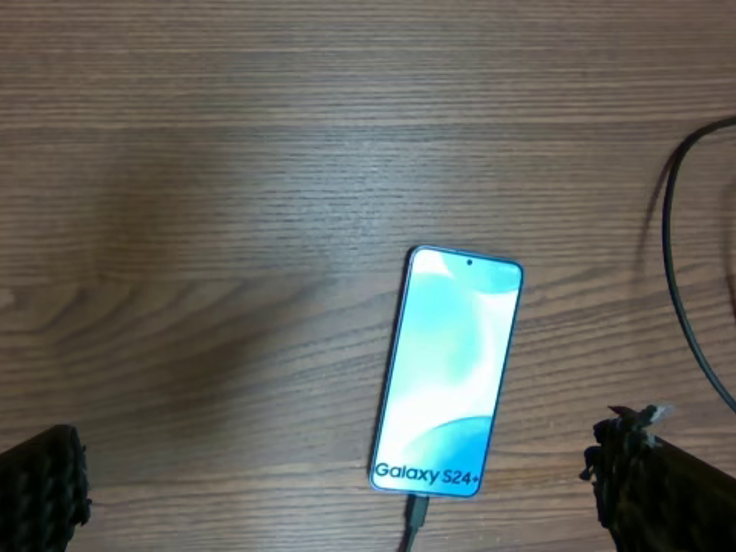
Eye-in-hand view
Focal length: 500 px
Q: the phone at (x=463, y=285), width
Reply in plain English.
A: Side to side, the width of the phone at (x=463, y=285) is about 0.074 m.
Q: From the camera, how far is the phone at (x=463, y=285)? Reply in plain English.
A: From the viewpoint of this photo, the phone at (x=463, y=285) is 0.310 m away.
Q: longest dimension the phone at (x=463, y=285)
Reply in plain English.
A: Tip to tip, the phone at (x=463, y=285) measures about 0.158 m.
